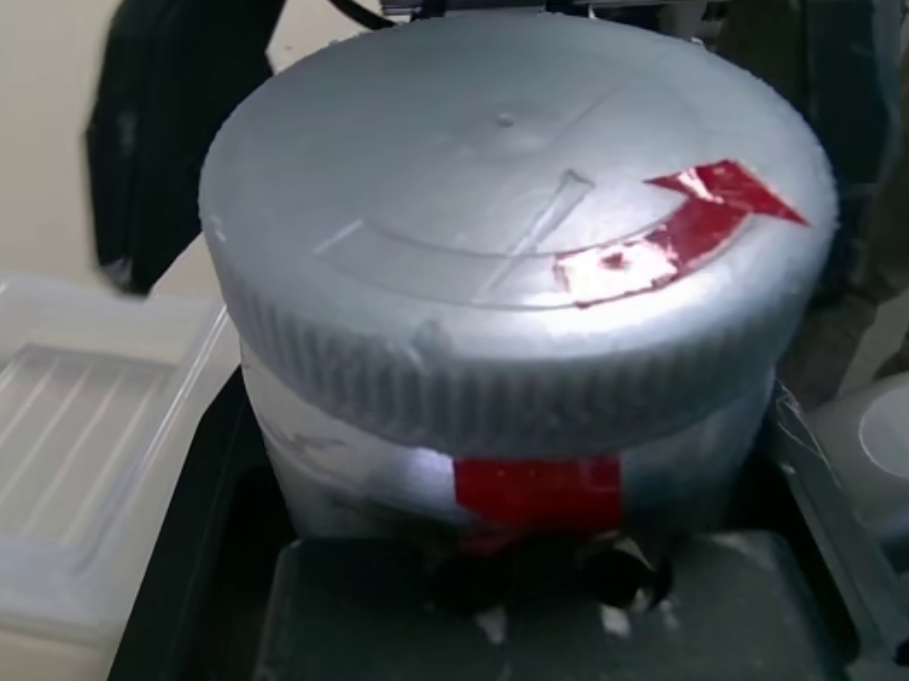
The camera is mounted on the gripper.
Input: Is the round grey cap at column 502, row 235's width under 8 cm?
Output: yes
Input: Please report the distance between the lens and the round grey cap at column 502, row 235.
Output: approx. 5.8 cm
